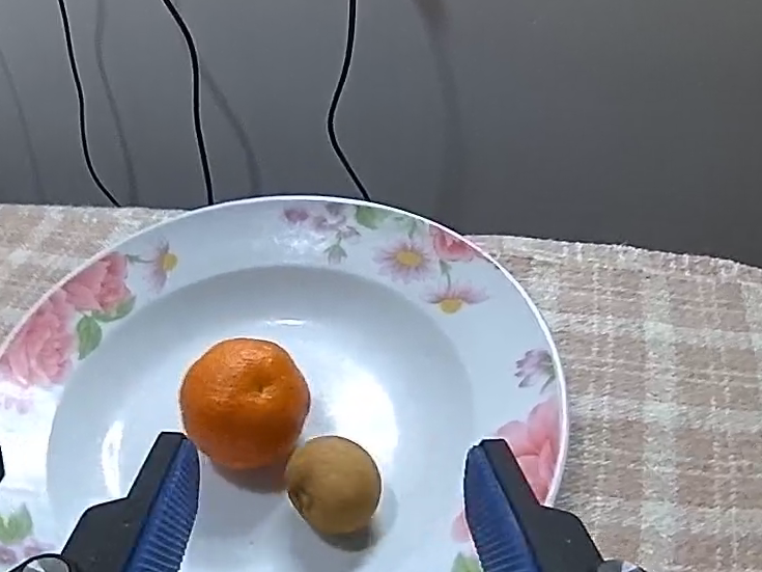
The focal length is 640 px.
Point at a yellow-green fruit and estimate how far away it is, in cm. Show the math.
Pixel: (335, 488)
Endpoints: (298, 448), (369, 519)
Apparent span = sqrt((369 - 298)^2 + (519 - 448)^2) = 100 px
Actual span ≈ 2.6 cm
Distance = focal length * actual span / apparent span = 640 * 2.6 / 100 = 16.6 cm
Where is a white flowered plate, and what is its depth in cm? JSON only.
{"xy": [422, 352], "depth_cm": 19.9}
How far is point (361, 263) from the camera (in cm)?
22.3
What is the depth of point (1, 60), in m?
0.487
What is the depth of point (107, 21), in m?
0.438
